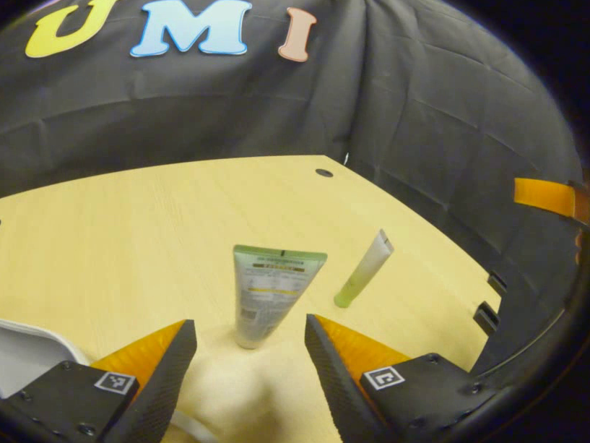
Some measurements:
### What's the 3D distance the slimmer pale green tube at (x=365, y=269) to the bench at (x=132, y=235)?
38.3cm.

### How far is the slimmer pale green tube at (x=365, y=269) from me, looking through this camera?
27.8cm.

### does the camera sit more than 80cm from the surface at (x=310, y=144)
Yes.

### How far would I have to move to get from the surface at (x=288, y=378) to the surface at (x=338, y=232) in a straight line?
35.8cm.

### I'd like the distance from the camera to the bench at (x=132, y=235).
33.6cm.

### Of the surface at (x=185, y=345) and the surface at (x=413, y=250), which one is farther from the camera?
The surface at (x=413, y=250).

